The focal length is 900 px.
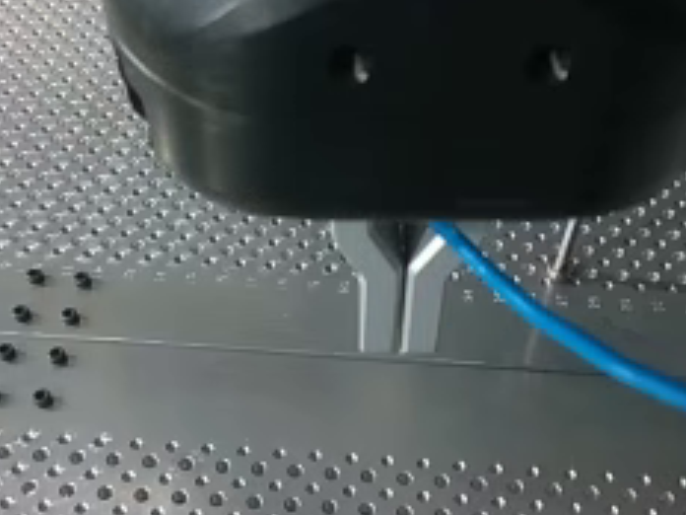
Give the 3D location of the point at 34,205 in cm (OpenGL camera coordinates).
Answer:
(-21.3, 3.6, -62.0)

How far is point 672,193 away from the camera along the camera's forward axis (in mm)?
647

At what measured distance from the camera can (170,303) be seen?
0.565m

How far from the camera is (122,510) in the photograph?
1.549 feet

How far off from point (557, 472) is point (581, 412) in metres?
0.044

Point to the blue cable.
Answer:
[643,377]

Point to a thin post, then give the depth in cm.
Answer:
[563, 253], 57.5 cm

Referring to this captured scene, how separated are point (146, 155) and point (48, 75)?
0.414ft

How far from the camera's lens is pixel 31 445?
0.493m

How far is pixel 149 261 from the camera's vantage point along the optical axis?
58.8 cm

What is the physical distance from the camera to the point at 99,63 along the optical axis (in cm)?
72.9

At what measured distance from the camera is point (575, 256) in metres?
0.603

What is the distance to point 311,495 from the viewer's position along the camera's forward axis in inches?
18.80

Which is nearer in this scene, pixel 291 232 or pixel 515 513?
pixel 515 513

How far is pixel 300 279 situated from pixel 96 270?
13.2cm

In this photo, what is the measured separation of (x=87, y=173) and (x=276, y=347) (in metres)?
0.208

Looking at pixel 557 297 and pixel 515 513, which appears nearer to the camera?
pixel 515 513

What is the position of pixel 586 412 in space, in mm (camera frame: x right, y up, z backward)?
(141, -90, -519)

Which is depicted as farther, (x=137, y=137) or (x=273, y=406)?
(x=137, y=137)
